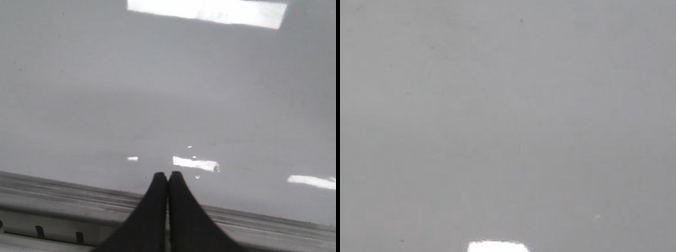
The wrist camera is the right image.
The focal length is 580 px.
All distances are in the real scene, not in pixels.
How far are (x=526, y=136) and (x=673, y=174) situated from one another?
4.9 cm

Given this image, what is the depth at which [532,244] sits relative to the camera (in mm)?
186

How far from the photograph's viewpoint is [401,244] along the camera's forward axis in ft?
0.593

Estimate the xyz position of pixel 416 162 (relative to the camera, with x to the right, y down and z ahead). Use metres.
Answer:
(-0.030, 0.012, 0.187)

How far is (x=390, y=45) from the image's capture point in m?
0.197

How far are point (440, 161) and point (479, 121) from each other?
0.019 meters

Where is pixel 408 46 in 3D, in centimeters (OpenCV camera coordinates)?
(-3.4, -2.7, 19.8)

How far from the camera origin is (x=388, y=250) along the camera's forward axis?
180 mm

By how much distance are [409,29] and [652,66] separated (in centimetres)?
8.3

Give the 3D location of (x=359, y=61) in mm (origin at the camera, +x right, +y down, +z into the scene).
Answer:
(-50, -22, 194)

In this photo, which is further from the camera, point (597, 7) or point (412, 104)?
point (597, 7)

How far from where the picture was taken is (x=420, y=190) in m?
0.185

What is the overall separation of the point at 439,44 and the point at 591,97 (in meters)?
0.054

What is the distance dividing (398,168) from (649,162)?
0.082 meters

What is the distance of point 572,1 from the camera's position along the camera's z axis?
0.211 metres

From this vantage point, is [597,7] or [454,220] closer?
[454,220]

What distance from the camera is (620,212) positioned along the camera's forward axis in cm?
19.2

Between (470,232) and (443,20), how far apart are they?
0.242 ft

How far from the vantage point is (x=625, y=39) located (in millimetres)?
209

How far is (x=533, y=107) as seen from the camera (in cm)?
19.6
